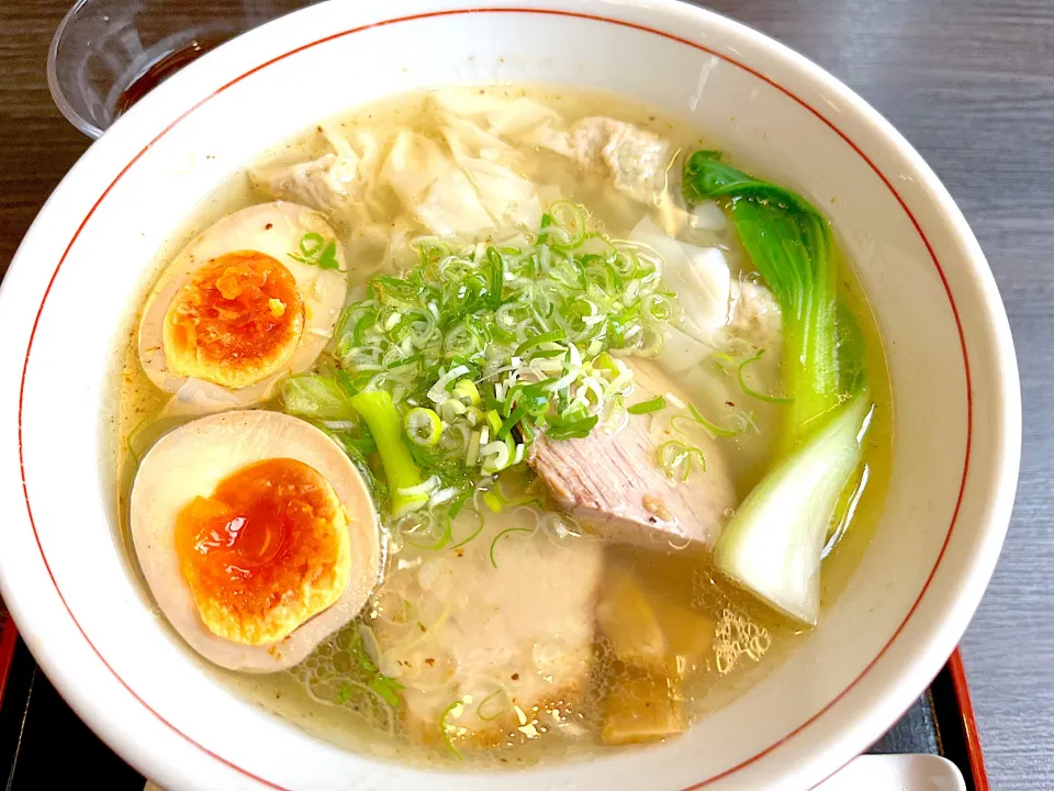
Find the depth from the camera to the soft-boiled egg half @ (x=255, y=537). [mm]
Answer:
188 millimetres or so.
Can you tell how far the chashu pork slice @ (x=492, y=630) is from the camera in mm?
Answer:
I'd say 191 millimetres.
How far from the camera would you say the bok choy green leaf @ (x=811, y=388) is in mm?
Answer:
The bok choy green leaf @ (x=811, y=388) sits about 206 millimetres away.
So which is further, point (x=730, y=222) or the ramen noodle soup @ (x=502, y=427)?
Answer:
Looks like point (x=730, y=222).
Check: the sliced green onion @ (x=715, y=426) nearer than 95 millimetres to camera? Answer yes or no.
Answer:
No.
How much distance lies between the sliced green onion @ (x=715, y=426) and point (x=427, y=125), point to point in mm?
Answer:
Roughly 106 millimetres in a straight line.
